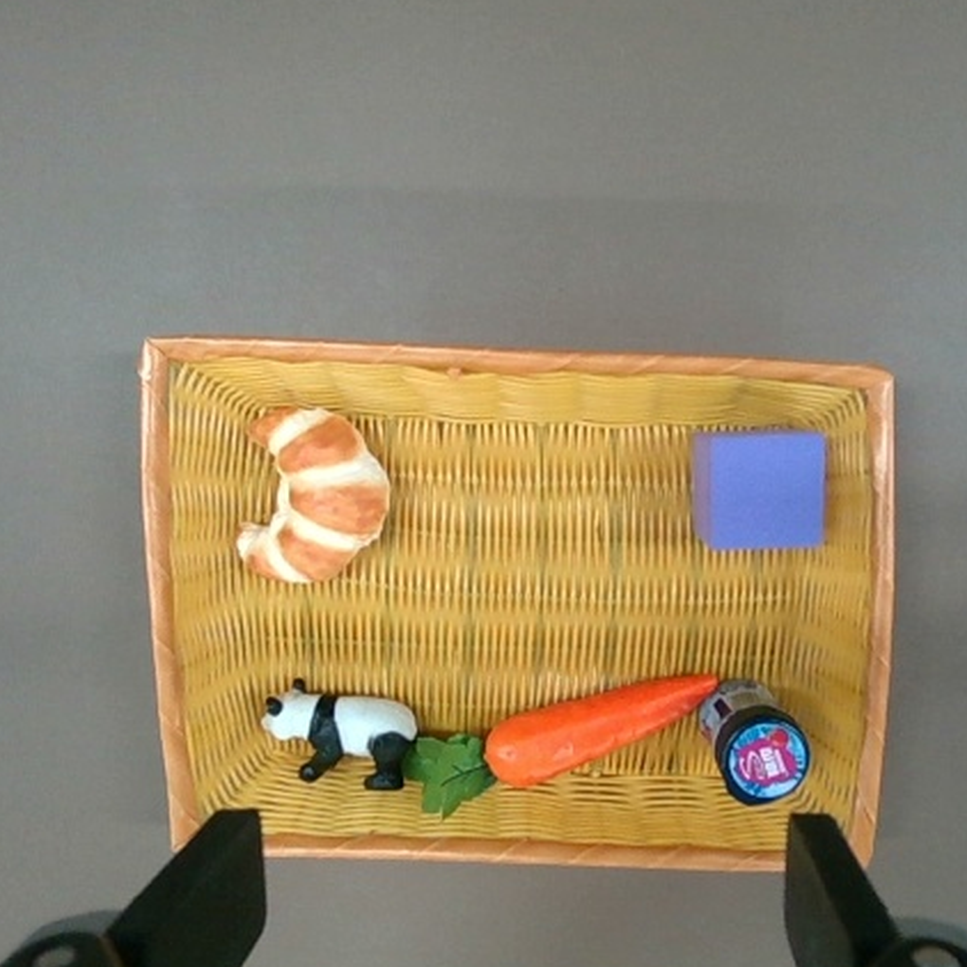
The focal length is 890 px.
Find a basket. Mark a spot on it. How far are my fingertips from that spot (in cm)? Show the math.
Where the fingertips would meet: at (524, 865), depth ≈ 16.4 cm
Basket: at (539, 571), depth ≈ 53.7 cm
Ahead = object depth − fingertip depth = 53.7 − 16.4 = 37.3 cm
Right of the fingertips ≈ -1.4 cm
Down from the fingertips ≈ -3.7 cm
Total distance = √(ahead² + right² + down²) = √(37.3² + (-1.4)² + (-3.7)²) = 37.5 cm
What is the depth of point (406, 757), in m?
0.52
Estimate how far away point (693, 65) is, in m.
0.51
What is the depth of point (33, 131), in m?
0.50
